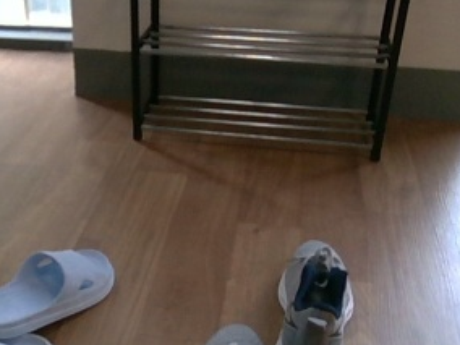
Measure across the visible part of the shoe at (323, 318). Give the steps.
Real size ≈ 7.1 cm
Edge pixels: (286, 315), (347, 320)
Size in the image = √((347 − 286)² + (320 − 315)²) = 61 px
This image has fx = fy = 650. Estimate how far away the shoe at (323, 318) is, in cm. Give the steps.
Distance = focal length × real size / size in the image = 650 × 7.1 / 61 = 75.7 cm
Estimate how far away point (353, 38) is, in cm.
137.4
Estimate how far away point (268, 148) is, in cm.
132.2
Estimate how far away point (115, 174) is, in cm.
122.5
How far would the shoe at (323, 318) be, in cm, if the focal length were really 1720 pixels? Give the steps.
Distance = focal length × real size / size in the image = 1720 × 7.1 / 61 = 200.2 cm
